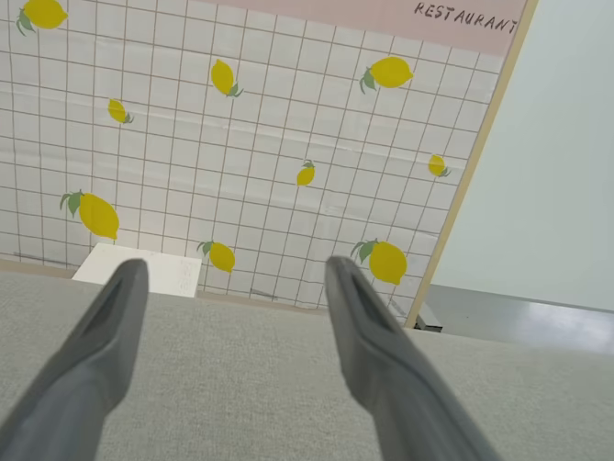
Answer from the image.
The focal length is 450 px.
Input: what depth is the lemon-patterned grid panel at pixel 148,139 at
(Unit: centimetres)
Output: 78.1 centimetres
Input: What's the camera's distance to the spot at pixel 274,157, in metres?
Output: 0.829 metres
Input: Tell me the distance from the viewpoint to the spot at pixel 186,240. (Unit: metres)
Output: 0.873 metres
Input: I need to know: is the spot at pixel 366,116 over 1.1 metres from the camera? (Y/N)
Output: N
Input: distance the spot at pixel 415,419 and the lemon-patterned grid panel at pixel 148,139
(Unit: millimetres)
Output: 798 millimetres
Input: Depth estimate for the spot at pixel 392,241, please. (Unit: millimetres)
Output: 928 millimetres
